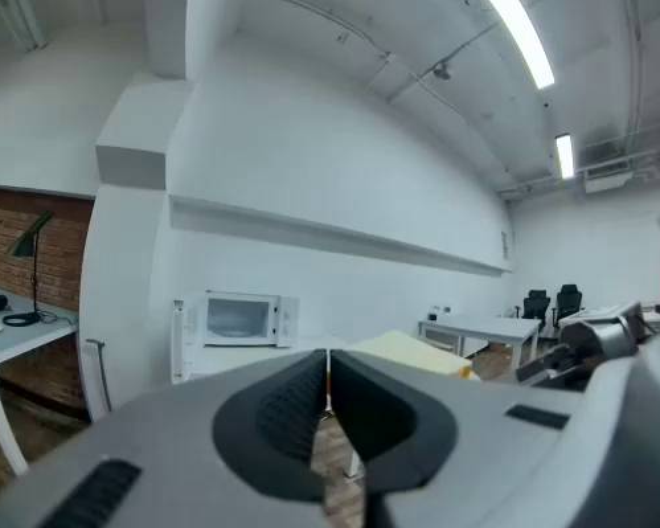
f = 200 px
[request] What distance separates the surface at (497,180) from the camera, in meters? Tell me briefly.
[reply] Estimated at 3.0 metres.
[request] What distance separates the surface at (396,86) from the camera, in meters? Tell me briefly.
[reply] The depth is 1.6 metres.
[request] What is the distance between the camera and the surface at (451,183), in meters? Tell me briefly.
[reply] Looks like 2.2 metres.
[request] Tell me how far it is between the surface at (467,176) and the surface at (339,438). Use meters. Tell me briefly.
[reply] It comes to 3.6 metres.
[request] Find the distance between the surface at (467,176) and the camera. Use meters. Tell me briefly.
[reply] Roughly 2.6 metres.
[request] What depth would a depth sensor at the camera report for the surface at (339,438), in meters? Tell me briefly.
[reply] About 1.2 metres from the camera.
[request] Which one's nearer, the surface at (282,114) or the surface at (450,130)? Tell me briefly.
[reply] The surface at (282,114) is nearer the lens.
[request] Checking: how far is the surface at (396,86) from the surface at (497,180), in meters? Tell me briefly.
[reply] roughly 3.0 metres
